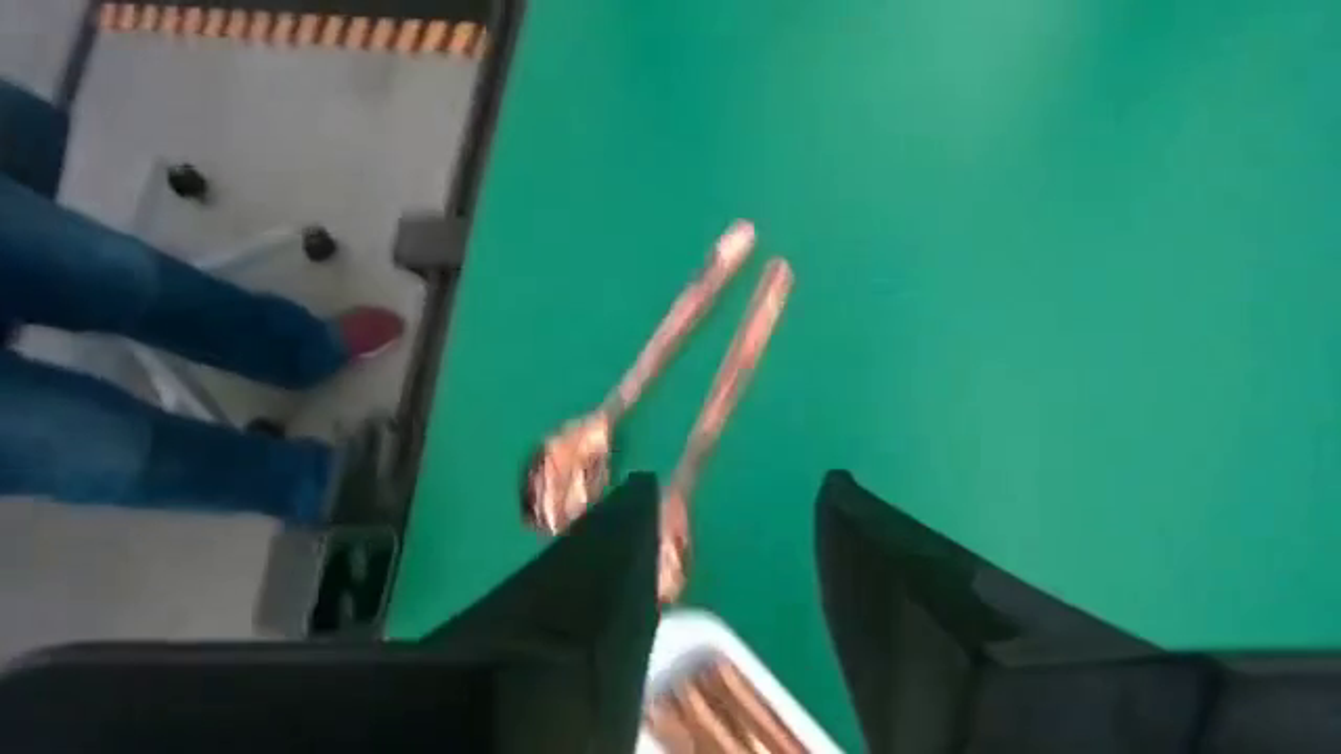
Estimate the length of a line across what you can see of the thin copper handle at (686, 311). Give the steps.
Physical span: about 10.7 cm
Edge pixels: (610, 419), (749, 225)
Apparent span = sqrt((749 - 610)^2 + (419 - 225)^2) = 239 px
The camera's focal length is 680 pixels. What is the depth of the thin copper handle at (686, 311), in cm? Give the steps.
Distance = focal length * physical span / apparent span = 680 * 10.7 / 239 = 30.4 cm
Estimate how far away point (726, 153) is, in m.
0.31
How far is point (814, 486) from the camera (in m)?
0.28
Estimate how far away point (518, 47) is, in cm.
34.9
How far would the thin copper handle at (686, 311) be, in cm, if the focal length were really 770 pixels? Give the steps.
Distance = focal length * physical span / apparent span = 770 * 10.7 / 239 = 34.5 cm
